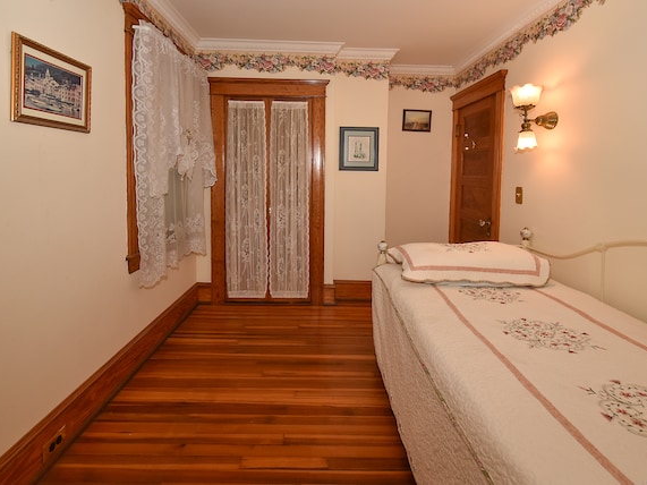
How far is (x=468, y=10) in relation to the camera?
3.16 metres

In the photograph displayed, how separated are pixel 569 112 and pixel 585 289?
1.06 m

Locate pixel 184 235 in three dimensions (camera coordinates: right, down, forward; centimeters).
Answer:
(-114, -6, 355)

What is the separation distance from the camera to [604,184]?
2.33 metres

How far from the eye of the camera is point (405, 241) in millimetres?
4876

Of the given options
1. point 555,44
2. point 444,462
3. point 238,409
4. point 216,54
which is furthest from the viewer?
point 216,54

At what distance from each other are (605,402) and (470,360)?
38cm

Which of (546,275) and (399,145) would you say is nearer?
(546,275)

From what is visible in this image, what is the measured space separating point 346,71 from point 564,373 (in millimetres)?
3550

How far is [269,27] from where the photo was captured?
3.60 meters

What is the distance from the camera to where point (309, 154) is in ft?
13.8

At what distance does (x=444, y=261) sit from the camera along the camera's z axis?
2.45 meters

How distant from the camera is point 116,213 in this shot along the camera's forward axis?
8.18ft

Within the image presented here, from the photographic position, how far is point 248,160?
4.17m

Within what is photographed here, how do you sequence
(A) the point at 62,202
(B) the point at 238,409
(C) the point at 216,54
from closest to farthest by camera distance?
(A) the point at 62,202
(B) the point at 238,409
(C) the point at 216,54

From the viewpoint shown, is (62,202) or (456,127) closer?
(62,202)

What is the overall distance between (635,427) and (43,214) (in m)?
2.17

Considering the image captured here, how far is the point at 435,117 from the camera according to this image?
468 cm

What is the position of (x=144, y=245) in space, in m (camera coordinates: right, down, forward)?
(-1.10, 0.02, 2.66)

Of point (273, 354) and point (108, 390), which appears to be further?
point (273, 354)

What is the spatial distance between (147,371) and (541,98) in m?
3.18

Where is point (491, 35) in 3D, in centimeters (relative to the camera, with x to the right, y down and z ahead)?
(140, -173, 365)

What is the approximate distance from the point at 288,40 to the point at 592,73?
252 cm
